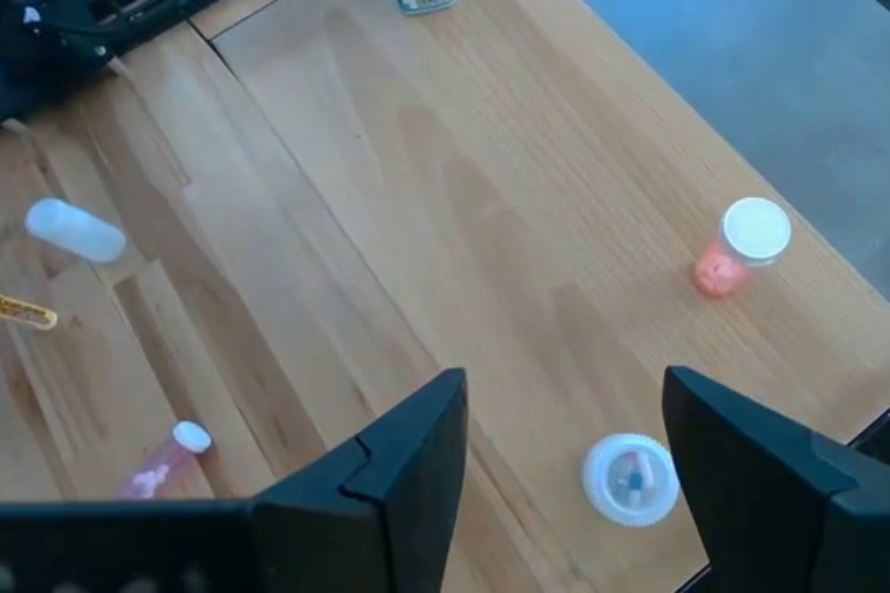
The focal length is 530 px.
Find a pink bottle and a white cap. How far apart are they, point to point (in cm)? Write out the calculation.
Pink bottle: pixel (749, 246), depth ≈ 20.8 cm
White cap: pixel (632, 485), depth ≈ 19.0 cm
Offset in the image plane ≈ 10.0 cm
Depth offset = 20.8 - 19.0 = 1.8 cm
Straight-line distance = √(offset in the image plane² + depth offset²) = √(10.0² + 1.8²) = 10.2 cm
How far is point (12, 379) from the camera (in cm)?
42.8
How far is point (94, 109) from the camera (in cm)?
50.2
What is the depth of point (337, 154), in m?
0.30
